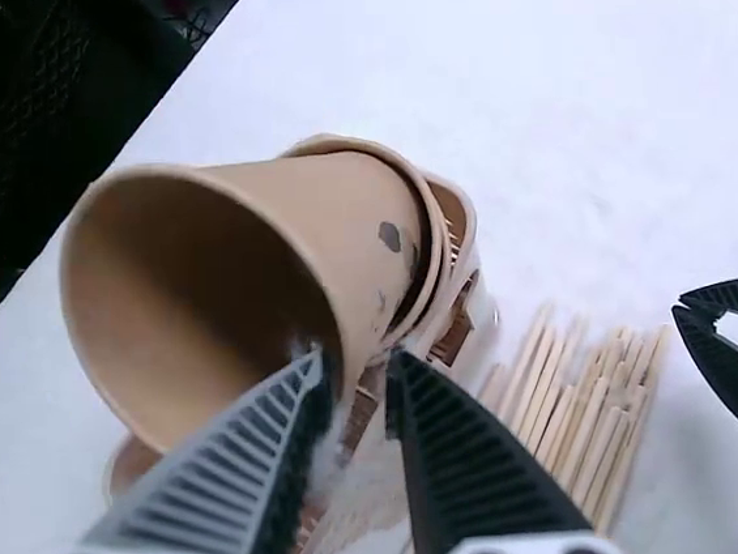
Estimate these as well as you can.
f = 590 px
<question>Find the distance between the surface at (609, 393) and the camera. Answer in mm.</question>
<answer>287 mm.</answer>
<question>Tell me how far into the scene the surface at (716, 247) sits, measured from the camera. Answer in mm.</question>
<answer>299 mm.</answer>
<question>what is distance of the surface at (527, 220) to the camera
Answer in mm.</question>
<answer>322 mm.</answer>
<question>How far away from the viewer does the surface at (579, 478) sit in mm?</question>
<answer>277 mm.</answer>
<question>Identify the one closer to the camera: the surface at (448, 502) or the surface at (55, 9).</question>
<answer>The surface at (448, 502).</answer>
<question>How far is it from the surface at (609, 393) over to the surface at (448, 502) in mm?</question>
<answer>221 mm.</answer>
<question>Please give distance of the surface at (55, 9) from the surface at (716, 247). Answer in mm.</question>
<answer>536 mm.</answer>
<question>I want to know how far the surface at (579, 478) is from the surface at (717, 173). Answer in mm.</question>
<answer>169 mm.</answer>
